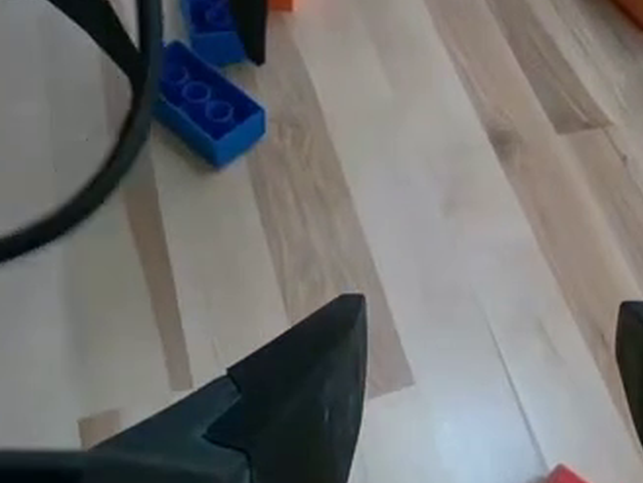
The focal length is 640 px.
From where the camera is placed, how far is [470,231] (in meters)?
0.323

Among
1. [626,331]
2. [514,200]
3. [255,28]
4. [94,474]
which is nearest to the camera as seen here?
[94,474]

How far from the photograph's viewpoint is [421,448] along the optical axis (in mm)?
270

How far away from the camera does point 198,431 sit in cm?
6.6

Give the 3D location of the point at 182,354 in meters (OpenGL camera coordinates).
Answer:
(-0.057, -0.048, -0.287)

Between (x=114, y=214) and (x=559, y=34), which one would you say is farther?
(x=559, y=34)

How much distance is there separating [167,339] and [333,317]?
0.673 ft

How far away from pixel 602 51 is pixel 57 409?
0.367 meters

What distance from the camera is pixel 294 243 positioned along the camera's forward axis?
1.032 feet

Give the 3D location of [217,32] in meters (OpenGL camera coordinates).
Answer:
(-0.054, 0.113, -0.353)

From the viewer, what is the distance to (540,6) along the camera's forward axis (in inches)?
16.19

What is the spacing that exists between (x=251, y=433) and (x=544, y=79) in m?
0.367

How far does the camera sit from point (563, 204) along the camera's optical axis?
33.4cm

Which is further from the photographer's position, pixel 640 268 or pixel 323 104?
pixel 323 104

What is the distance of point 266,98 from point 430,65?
10.2 centimetres

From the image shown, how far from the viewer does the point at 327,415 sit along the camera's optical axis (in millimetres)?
84

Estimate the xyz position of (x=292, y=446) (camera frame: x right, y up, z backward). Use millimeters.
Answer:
(-3, -22, -72)

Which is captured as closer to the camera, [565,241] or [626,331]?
[626,331]

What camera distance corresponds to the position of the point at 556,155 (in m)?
0.350

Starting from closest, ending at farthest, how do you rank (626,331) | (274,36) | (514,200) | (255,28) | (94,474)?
1. (94,474)
2. (626,331)
3. (255,28)
4. (514,200)
5. (274,36)

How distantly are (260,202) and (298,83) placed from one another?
0.266ft

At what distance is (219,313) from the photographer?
0.972ft

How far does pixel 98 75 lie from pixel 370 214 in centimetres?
16.2
